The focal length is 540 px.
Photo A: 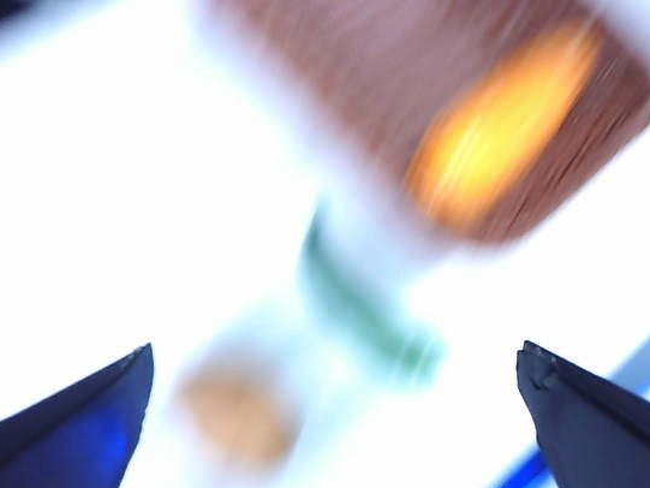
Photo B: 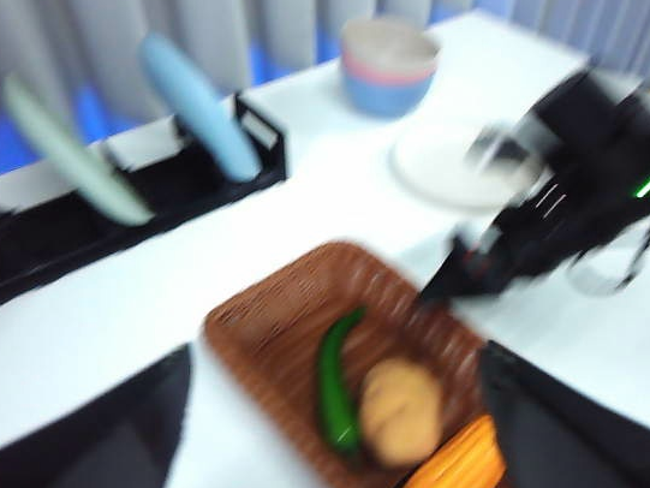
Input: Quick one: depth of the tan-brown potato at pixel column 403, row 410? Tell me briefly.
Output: Estimated at 44.2 cm.
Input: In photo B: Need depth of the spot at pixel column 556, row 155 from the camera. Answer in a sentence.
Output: It's about 40.1 cm away.
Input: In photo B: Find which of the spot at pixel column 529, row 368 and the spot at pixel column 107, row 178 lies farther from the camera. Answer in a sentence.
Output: The more distant is the spot at pixel column 107, row 178.
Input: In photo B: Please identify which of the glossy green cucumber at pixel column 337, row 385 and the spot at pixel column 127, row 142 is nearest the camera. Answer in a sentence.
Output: That would be the glossy green cucumber at pixel column 337, row 385.
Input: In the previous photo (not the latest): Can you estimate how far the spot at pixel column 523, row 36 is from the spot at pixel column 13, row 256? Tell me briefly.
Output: About 41.8 cm, straight-line.
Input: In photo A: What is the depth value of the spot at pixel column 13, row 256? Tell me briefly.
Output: About 43.1 cm from the camera.
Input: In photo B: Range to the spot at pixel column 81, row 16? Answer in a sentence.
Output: Its depth is about 71.0 cm.
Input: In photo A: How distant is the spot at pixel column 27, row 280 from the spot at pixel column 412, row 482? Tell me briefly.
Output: Just about 31.9 cm.
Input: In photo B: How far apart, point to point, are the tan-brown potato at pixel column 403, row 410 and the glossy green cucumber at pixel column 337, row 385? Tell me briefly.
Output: approx 7.6 cm
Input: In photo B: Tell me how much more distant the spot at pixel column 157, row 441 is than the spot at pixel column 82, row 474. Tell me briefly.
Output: 2.5 cm.
